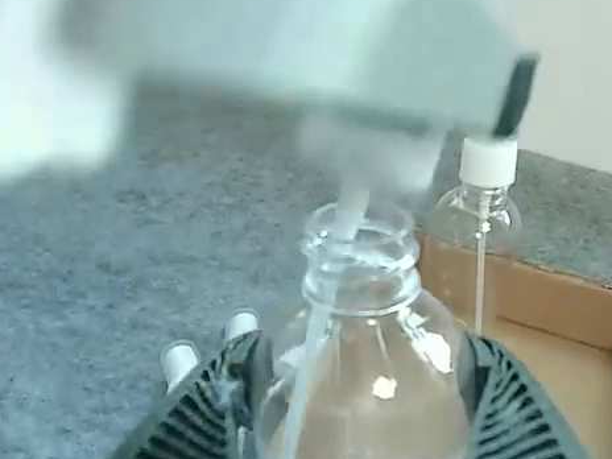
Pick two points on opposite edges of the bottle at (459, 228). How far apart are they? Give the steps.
Real span ≈ 4.1 cm
Opposite edges: (428, 221), (517, 241)
Span in the image = √((517 - 428)² + (241 - 221)²) = 91 px
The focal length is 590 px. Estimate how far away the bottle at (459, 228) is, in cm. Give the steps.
Distance from the camera = focal length · real span / span in the image = 590 · 4.1 / 91 = 26.6 cm
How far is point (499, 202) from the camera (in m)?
0.244
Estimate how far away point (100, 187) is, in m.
0.396
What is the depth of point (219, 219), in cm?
38.2
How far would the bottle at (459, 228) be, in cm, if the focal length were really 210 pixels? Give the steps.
Distance from the camera = focal length · real span / span in the image = 210 · 4.1 / 91 = 9.5 cm
